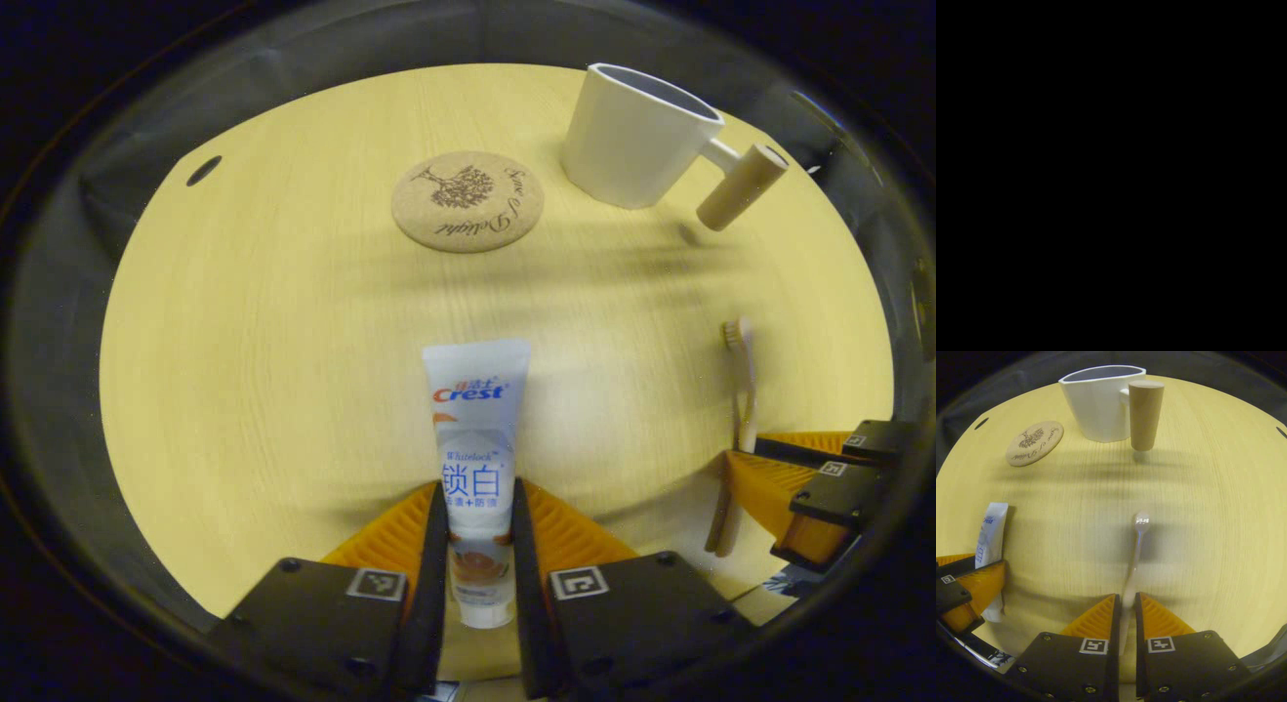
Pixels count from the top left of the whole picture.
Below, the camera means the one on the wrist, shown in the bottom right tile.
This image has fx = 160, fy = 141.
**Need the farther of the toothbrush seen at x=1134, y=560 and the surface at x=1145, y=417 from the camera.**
toothbrush seen at x=1134, y=560

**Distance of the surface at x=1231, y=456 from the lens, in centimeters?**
14.3

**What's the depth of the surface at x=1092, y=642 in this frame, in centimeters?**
6.3

